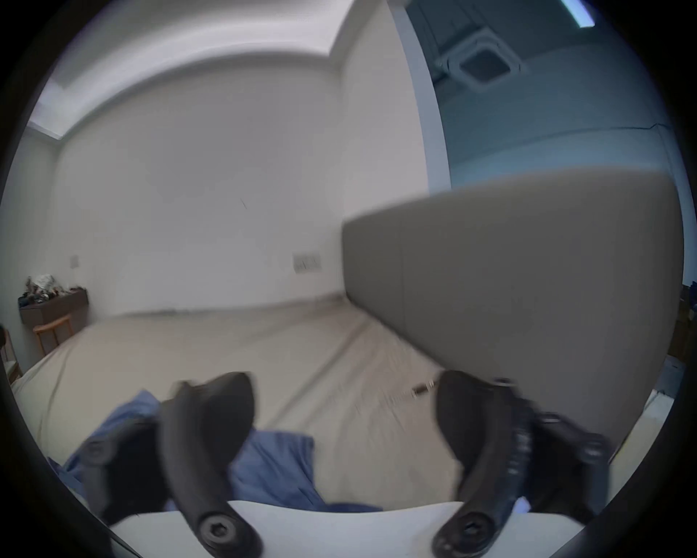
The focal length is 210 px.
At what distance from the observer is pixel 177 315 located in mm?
1041

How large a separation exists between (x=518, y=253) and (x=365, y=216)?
74.6 centimetres

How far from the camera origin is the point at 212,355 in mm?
644

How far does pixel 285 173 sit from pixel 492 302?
134.1 centimetres

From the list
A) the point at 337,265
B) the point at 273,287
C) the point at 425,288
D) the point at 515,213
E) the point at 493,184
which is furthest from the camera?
the point at 337,265

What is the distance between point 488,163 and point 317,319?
563.9cm

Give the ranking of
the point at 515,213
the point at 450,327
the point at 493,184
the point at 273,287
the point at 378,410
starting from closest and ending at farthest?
the point at 515,213 < the point at 493,184 < the point at 378,410 < the point at 450,327 < the point at 273,287

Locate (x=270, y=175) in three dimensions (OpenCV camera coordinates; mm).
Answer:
(-510, -682, 1182)

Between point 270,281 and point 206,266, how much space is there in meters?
0.451

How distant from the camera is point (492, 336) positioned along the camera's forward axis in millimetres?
375

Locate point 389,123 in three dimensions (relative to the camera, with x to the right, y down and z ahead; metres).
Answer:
(0.183, -0.701, 0.745)

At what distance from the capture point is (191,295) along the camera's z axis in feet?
3.688

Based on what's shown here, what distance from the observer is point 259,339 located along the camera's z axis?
80.2 centimetres

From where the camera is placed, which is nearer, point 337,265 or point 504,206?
point 504,206

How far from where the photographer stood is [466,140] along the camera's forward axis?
14.090 feet

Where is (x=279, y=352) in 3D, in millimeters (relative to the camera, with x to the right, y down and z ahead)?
(-256, 267, 704)

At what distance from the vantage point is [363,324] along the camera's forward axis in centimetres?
95.2

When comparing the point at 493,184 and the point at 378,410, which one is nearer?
the point at 493,184

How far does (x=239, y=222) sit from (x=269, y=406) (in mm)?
1127

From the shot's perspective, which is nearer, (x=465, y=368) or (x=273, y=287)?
(x=465, y=368)

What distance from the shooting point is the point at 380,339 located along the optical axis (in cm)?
78.8

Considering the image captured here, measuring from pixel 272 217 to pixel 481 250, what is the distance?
3.940 feet

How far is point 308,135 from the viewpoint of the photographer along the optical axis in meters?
1.204
